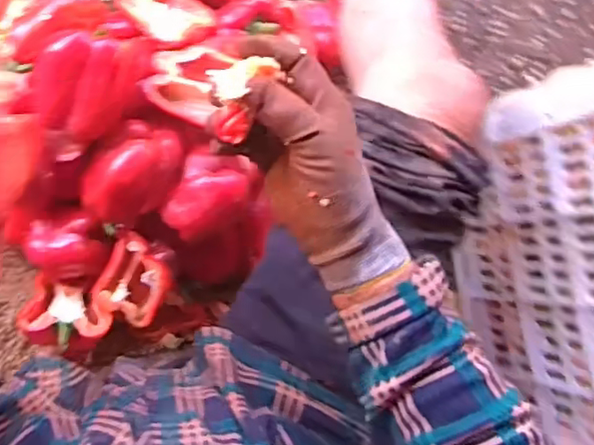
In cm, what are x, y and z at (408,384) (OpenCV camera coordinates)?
(6.1, 9.7, 41.8)

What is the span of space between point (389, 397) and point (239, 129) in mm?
191

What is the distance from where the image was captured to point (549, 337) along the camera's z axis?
2.341 feet

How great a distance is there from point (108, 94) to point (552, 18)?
0.645m

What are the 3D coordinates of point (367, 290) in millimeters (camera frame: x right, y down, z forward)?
(39, 41, 423)

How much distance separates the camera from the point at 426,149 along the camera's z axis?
0.542m

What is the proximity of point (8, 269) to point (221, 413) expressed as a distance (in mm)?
408

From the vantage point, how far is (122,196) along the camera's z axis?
0.605 meters

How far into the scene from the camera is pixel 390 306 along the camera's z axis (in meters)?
0.418

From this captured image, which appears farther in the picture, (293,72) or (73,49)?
(73,49)

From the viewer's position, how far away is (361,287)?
0.424 meters

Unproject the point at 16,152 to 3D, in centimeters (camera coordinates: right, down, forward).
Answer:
(-17.2, -4.3, 35.2)

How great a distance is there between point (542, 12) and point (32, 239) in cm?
73.8

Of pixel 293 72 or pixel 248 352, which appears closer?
pixel 293 72

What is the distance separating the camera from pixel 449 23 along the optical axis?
0.911 m

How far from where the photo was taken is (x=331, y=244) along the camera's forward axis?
41.3cm

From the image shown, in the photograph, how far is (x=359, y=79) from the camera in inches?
25.60

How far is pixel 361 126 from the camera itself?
55.9cm

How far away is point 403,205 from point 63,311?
388mm

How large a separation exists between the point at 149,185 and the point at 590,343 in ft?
1.397
